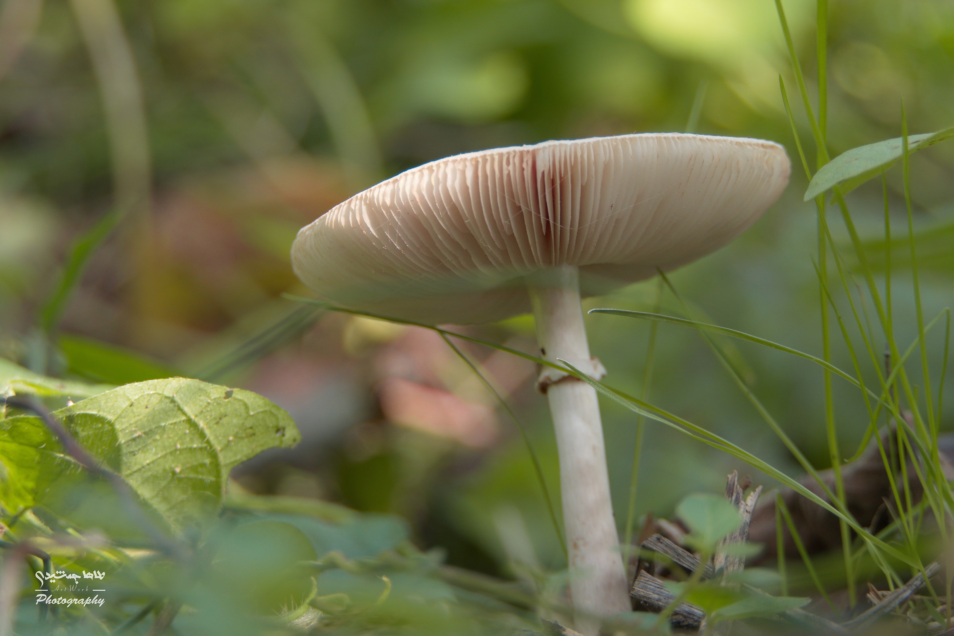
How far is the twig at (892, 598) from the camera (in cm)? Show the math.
Opposite edges: (847, 629), (941, 565)
Actual size ≈ 2.1 cm
Size in pixels = √((941 - 847)² + (629 - 565)²) = 114 px
Focal length ≈ 4070 px
Distance from the camera = focal length × actual size / size in pixels = 4070 × 2.1 / 114 = 75.0 cm
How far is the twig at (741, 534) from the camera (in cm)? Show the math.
Opposite edges: (736, 470), (718, 573)
Actual size ≈ 1.9 cm
Size in pixels = √((736 - 718)² + (573 - 470)²) = 105 px
Distance from the camera = focal length × actual size / size in pixels = 4070 × 1.9 / 105 = 73.6 cm
